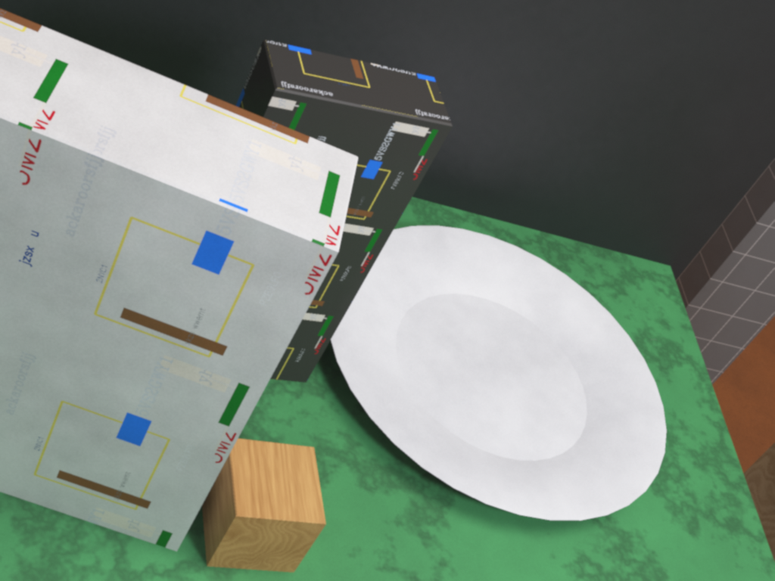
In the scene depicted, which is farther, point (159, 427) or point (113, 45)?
point (113, 45)

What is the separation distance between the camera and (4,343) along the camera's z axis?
1.555 feet

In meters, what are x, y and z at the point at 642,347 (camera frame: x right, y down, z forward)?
(0.162, 0.036, 0.793)

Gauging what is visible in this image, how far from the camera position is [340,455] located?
62.8 cm

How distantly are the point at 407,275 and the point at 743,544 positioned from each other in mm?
245

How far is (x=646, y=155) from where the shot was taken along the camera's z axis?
79.6cm

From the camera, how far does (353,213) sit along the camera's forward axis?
0.56 m

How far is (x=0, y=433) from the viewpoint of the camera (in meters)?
0.51

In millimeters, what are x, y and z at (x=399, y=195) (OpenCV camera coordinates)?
(5, -43, 563)

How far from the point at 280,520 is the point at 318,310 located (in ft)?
0.39

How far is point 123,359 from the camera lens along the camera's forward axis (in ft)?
1.55

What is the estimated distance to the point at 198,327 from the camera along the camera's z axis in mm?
458

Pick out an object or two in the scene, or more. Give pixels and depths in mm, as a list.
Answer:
- plate (502, 376): 713 mm

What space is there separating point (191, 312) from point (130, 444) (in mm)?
82

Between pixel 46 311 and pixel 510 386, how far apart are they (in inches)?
12.62

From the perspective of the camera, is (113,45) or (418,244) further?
(418,244)

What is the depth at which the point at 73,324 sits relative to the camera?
1.521 feet

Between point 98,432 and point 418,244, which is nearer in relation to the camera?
point 98,432
